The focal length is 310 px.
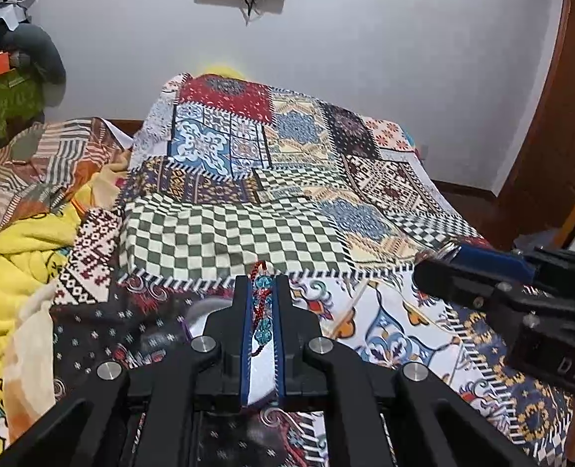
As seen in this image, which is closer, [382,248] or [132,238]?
[132,238]

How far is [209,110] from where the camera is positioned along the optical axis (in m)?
0.629

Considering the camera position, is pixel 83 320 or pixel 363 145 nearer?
pixel 83 320

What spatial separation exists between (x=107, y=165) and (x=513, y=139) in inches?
98.53

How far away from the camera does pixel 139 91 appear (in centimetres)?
129.6

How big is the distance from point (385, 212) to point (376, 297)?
0.308 meters

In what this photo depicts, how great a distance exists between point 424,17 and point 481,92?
0.648 metres

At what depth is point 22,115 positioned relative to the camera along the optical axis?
0.964m

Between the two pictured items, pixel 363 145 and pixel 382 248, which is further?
pixel 363 145

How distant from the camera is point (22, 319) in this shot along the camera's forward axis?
0.224m

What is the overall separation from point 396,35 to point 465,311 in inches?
59.10

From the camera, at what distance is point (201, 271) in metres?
0.303

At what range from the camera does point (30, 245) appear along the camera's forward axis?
12.03 inches

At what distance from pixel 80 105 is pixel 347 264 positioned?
1.650 meters

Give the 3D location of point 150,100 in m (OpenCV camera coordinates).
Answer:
(-0.694, -0.674, 1.339)

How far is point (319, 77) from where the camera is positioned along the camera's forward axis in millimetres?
1400

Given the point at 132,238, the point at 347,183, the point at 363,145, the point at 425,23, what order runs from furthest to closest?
the point at 425,23 → the point at 363,145 → the point at 347,183 → the point at 132,238

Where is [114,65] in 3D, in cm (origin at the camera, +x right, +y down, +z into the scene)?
(-84.9, -82.1, 116.8)

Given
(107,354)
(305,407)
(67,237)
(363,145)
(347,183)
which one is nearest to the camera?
(305,407)

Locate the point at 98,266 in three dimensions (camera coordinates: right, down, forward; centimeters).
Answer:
(-19.5, 3.8, 27.3)

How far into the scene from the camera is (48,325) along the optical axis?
21.9 centimetres

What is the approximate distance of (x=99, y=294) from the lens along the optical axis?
9.63 inches

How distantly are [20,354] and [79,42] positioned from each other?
155.0 centimetres
